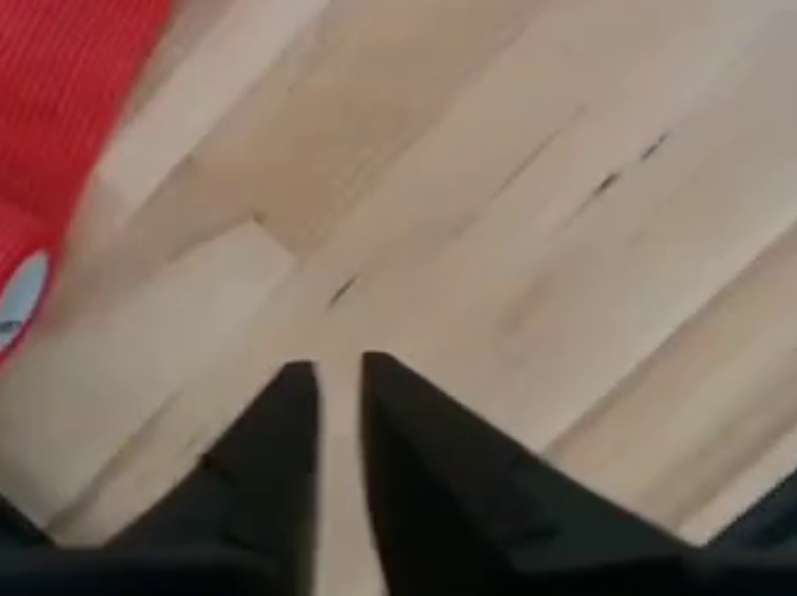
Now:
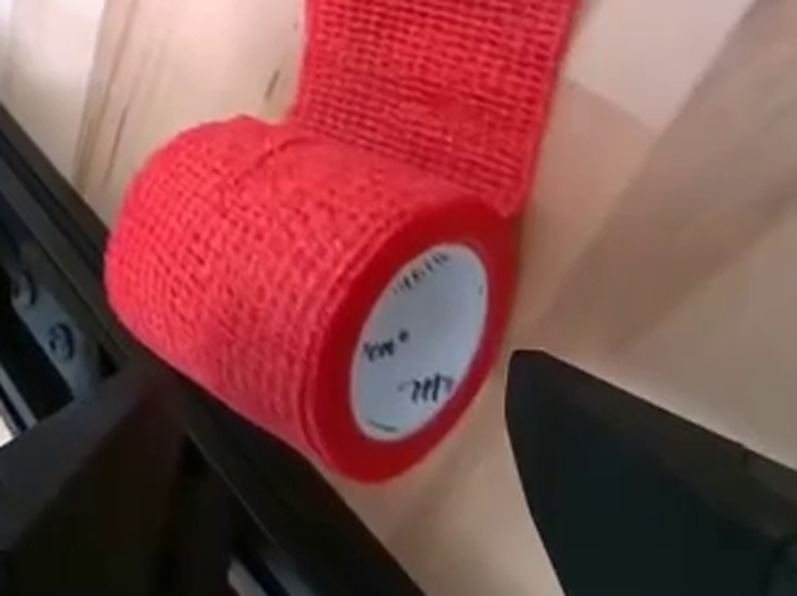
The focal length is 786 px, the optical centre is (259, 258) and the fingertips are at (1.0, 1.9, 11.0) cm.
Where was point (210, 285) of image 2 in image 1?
out of view
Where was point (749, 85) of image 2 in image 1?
[171, 197]
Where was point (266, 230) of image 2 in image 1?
out of view
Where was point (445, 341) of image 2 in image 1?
[22, 302]
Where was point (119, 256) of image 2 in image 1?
out of view
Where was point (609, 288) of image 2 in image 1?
[103, 284]
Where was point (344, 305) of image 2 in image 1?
out of view
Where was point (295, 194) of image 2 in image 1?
out of view
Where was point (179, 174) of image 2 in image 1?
out of view
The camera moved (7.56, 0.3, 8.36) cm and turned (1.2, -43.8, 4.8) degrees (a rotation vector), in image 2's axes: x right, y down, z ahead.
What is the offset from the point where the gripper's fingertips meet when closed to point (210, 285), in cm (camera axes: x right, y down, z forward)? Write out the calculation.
Same point in image 1: out of view, so can't triangulate
Depth ~ 11.0 cm
Right of the camera = (x - centre x) * depth / focal length = (210 - 259) * 11.0 / 786 = -0.7 cm
Down from the camera = (y - centre y) * depth / focal length = (285 - 258) * 11.0 / 786 = 0.4 cm
Offset = (right, down, depth) - fingertips = (-0.7, 0.4, 11.0) - (1.0, 1.9, 11.0) = (-1.7, -1.5, 0.0) cm
Between the fingers? maybe
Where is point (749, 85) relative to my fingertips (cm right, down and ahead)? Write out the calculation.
Same point in image 1: (171, 197)
Lens distortion: small
Corrected for the turn = (171, 197) rotated by (-1.2, 43.8, -4.8) degrees = (853, 180)
Disparity in x = 853 - 749 = 104 px
Pixels from centre = 853 - 259 = 594 px
Depth = (focal length * move right - pixels from centre * move ahead) / disparity = (786 * 7.56 - 594 * 8.36) / 104 = (5942.16 - 4965.84) / 104 = 976.32 / 104 = 9.4 cm
Right of the camera = (x - centre x) * depth / focal length = (749 - 259) * 9.4 / 786 = 5.9 cm
Down from the camera = (y - centre y) * depth / focal length = (85 - 258) * 9.4 / 786 = -2.1 cm
Offset = (right, down, depth) - fingertips = (5.9, -2.1, 9.4) - (1.0, 1.9, 11.0) = (4.9, -4.0, -1.6) cm
Between the fingers? no
